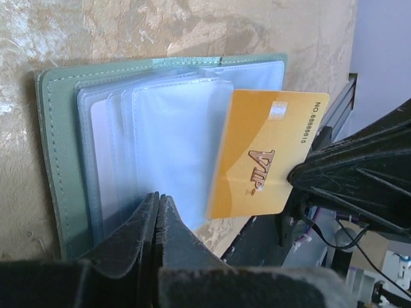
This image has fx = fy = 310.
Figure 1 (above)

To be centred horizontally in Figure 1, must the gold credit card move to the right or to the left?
left
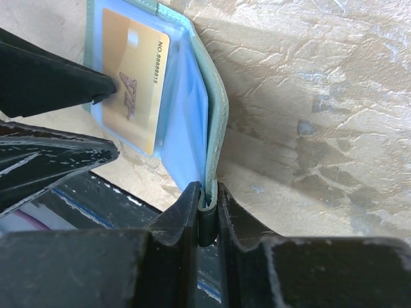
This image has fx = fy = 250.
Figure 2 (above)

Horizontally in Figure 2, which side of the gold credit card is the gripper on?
right
